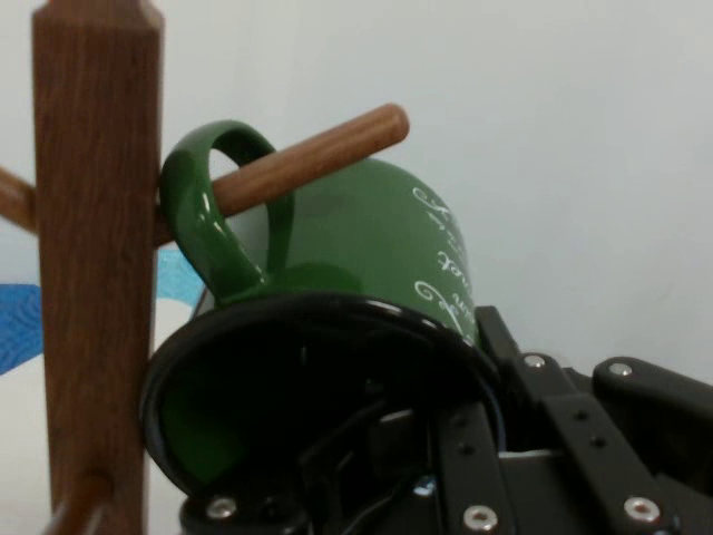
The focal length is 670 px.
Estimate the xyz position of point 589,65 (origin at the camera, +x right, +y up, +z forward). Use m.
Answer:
(0.216, 0.188, 0.633)

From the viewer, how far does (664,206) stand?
682 millimetres

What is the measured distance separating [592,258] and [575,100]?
7.02 inches

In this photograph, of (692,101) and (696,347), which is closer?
(692,101)

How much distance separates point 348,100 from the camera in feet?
2.284

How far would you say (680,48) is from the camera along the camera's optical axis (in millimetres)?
607

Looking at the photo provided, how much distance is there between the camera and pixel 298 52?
673 millimetres

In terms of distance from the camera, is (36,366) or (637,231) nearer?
(36,366)

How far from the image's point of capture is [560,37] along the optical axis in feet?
2.053

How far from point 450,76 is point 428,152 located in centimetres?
8.2

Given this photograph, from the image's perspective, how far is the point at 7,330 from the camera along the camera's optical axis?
0.554 metres

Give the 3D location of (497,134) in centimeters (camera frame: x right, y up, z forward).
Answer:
(14.3, 13.5, 68.7)

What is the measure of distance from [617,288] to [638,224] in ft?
0.265

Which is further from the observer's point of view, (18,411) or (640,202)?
(640,202)

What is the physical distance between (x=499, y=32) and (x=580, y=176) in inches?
6.59

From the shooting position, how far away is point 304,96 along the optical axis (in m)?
0.698

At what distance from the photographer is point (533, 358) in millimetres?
149

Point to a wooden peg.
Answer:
(306, 159)
